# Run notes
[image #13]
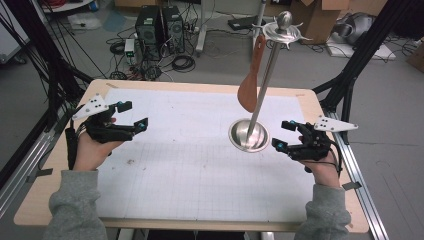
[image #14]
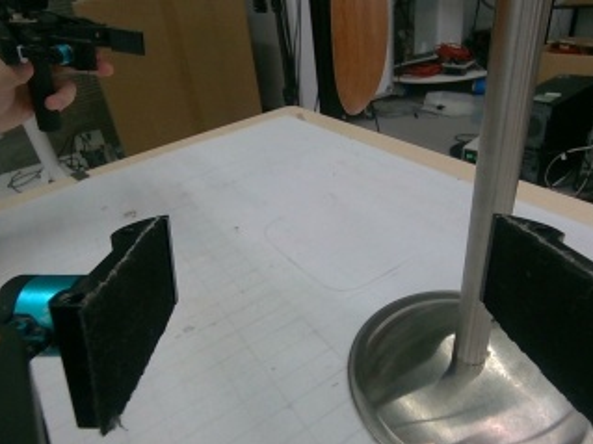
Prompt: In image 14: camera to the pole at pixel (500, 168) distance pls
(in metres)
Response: ~0.173 meters

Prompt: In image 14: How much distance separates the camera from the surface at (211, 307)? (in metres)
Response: ~0.338 meters

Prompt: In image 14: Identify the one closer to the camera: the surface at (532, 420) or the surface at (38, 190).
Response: The surface at (532, 420)

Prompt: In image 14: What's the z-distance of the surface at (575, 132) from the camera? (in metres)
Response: ~1.573 meters

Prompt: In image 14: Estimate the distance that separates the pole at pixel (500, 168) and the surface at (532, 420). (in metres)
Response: ~0.144 meters

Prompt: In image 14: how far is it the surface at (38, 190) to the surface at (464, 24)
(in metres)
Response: ~3.412 meters

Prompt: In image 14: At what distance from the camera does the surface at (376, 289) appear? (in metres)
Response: ~0.332 meters

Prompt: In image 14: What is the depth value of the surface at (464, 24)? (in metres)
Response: ~3.170 meters

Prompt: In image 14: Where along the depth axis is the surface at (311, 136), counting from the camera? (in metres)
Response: ~0.648 meters

